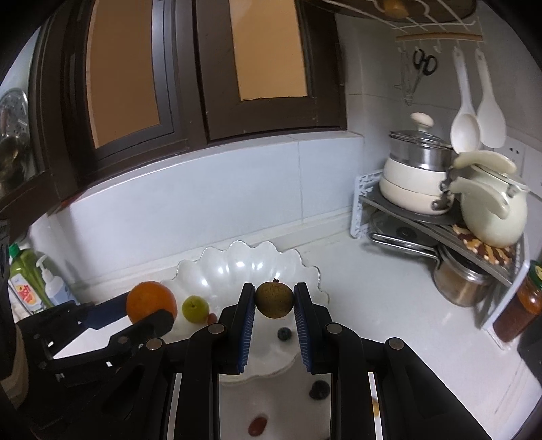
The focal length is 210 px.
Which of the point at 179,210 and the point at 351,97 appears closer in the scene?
the point at 179,210

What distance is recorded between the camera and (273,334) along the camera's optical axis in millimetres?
300

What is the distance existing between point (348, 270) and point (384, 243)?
3.74 inches

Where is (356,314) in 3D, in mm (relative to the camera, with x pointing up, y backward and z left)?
(-140, -321, -143)

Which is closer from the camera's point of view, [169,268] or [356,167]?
[169,268]

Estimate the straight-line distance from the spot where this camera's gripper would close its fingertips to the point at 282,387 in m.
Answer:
0.203

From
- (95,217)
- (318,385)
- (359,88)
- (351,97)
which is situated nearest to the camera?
(318,385)

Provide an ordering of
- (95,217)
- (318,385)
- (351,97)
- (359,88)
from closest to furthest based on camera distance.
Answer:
(318,385) → (95,217) → (359,88) → (351,97)

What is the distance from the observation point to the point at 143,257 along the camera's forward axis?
0.392 m

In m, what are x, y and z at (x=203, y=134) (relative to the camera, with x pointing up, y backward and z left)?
(0.205, -0.382, 0.146)

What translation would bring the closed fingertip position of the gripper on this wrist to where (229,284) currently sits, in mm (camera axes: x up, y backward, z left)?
(-66, -267, 88)

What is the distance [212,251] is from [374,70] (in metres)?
0.575

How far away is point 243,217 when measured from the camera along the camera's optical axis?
0.436 m

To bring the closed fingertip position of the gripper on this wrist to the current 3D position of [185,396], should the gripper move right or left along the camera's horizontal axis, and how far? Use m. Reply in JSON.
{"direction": "left", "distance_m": 0.027}

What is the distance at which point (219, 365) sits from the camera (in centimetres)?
6.5

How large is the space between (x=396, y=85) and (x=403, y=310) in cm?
52.8

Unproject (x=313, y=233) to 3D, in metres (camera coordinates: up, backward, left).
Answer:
(0.000, -0.508, -0.098)

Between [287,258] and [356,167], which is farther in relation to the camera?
[356,167]

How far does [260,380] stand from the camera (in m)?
0.241

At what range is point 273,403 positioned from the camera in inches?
8.23

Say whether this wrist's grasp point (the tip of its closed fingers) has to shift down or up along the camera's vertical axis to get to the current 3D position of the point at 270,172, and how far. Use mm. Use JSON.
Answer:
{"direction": "up", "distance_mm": 158}

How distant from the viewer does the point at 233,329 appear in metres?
0.080

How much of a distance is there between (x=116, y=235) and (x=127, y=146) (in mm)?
223

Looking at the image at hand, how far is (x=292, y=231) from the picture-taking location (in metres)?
0.487

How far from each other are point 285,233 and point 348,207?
0.190 metres

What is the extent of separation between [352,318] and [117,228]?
0.479 metres

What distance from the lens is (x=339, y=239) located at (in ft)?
1.684
